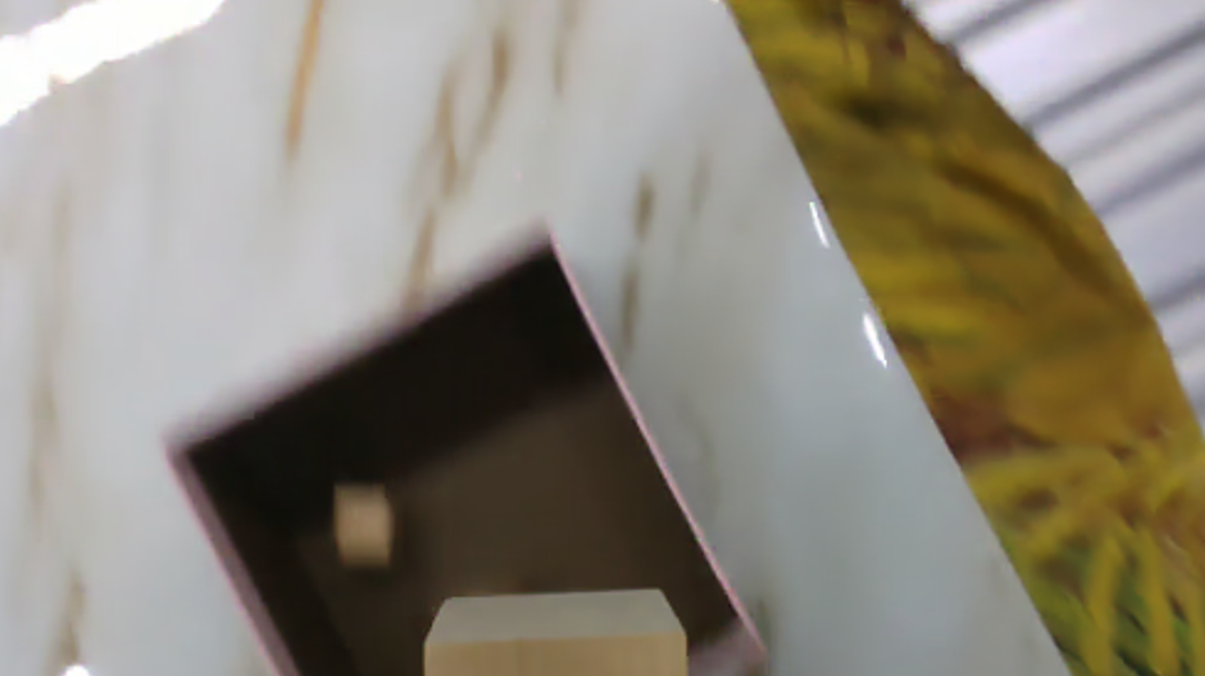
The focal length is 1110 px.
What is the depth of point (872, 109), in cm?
40.7
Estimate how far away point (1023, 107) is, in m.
0.417
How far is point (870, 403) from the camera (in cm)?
41.7
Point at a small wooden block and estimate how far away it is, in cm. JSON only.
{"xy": [364, 516], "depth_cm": 40.4}
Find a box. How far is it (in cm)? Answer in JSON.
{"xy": [467, 415], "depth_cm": 42.2}
